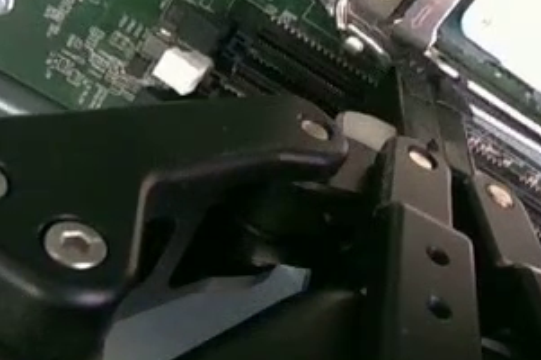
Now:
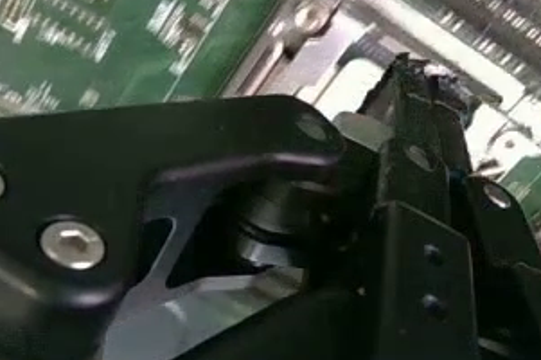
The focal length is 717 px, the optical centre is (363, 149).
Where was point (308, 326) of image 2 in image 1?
on the gripper
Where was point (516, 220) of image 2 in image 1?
on the gripper
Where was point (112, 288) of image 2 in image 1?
on the gripper
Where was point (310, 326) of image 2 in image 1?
on the gripper
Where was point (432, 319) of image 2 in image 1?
on the gripper
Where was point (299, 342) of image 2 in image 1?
on the gripper
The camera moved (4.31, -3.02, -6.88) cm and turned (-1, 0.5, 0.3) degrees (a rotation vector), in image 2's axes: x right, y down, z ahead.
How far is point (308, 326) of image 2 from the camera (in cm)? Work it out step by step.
Same point in image 1: it moves with the camera, so can't triangulate
Depth ≈ 8.0 cm
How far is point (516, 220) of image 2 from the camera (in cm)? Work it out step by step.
Same point in image 1: it moves with the camera, so can't triangulate
Depth ≈ 12.0 cm
